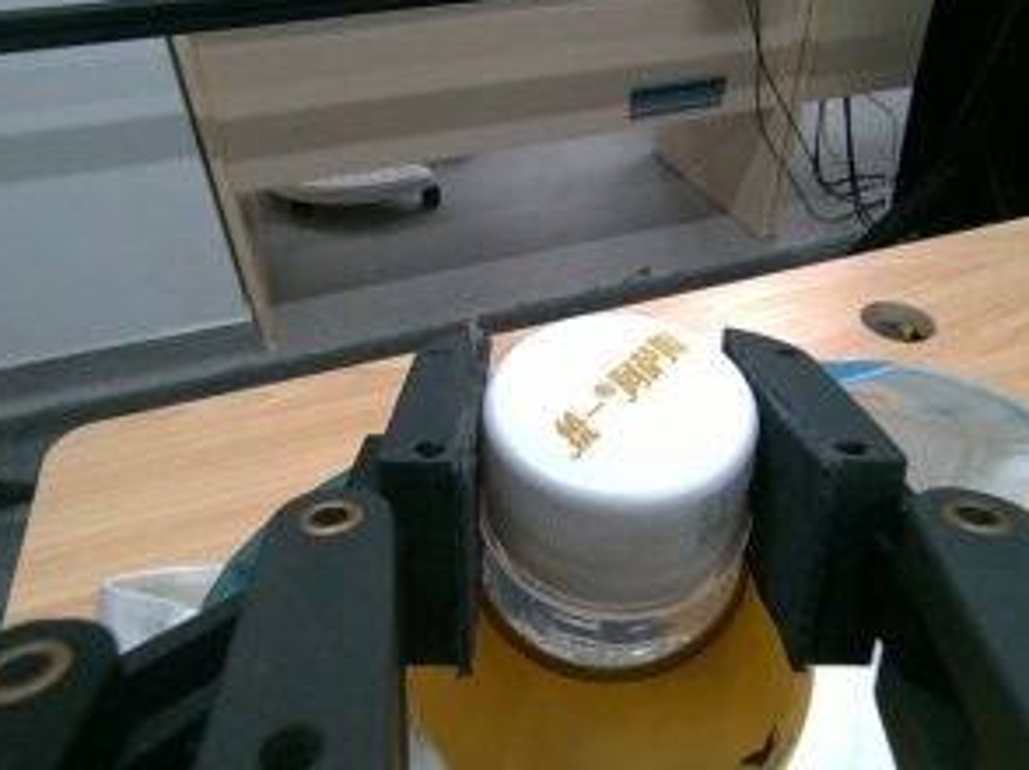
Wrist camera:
Q1. The white cap — how wide is it in reality? No need to be exact. Reply in plain English.
A1. The white cap: about 3 cm.

Q2. Distance of the white cap from the lens? No need to be exact. Reply in plain English.
A2. 9 cm or so.

Q3. Distance of the bottle at 635,677 relative to the white cap at 621,411? No need to be exact. Reply in plain English.
A3. Straight line: 3 cm.

